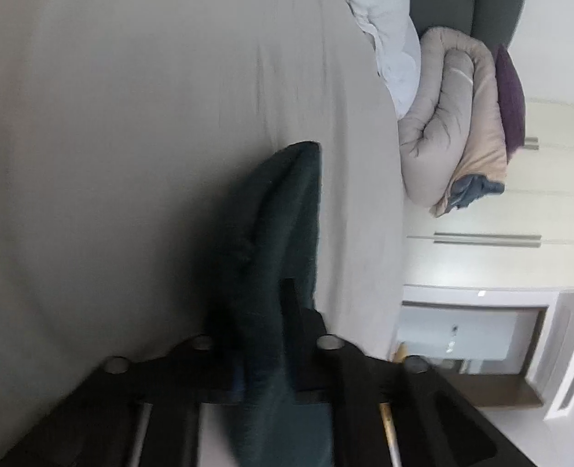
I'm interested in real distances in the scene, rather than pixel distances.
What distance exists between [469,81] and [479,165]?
1.139 feet

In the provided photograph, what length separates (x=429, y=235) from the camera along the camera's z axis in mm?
2230

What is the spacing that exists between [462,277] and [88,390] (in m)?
2.646

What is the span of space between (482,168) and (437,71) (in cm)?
41.5

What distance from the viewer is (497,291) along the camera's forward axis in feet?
6.437

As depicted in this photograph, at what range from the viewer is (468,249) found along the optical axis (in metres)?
2.068

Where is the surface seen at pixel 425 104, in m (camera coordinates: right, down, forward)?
(0.510, -0.453, 0.857)

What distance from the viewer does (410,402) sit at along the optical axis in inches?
2.33

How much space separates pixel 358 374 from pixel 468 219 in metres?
2.486

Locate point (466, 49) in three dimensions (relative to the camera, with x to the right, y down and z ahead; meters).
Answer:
(0.780, -0.749, 0.822)

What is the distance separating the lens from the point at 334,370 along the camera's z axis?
7.3cm

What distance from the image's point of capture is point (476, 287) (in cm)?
206.7

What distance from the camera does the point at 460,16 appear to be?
0.675 m

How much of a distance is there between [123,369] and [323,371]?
0.187 feet

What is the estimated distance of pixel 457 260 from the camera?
213.4 centimetres

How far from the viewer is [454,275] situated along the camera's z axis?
7.100 ft

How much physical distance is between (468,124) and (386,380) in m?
1.080

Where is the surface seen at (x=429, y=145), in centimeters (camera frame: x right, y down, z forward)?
(49.6, -29.4, 85.4)
